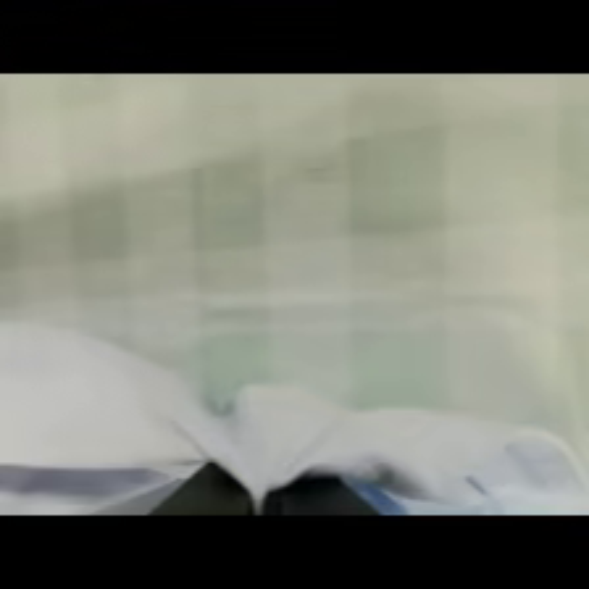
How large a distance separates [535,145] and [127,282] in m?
0.200

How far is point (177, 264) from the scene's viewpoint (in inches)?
11.88

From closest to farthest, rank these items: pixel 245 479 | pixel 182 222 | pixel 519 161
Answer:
1. pixel 245 479
2. pixel 519 161
3. pixel 182 222

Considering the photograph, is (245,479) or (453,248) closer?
(245,479)

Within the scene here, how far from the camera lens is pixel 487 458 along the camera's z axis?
244 millimetres

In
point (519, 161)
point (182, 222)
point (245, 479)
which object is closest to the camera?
point (245, 479)

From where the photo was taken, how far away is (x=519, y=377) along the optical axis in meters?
0.234

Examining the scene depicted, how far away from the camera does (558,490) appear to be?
9.19 inches

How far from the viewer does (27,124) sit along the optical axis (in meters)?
0.340

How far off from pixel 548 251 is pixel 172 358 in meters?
0.181

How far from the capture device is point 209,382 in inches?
11.90

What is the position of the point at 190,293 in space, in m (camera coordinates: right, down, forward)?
(-0.033, -0.018, 0.300)

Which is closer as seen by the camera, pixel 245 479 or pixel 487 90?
pixel 245 479

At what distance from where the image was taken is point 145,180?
11.97 inches

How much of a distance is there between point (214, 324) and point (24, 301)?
0.129m

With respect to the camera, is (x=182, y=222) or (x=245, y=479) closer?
(x=245, y=479)

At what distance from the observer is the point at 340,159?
0.840 feet

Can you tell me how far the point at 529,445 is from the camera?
0.236m

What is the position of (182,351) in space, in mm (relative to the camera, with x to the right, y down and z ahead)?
(-38, 11, 308)

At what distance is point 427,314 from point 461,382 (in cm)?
3.1

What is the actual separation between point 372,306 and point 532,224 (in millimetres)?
69

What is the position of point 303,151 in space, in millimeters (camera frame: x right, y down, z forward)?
(21, -78, 263)
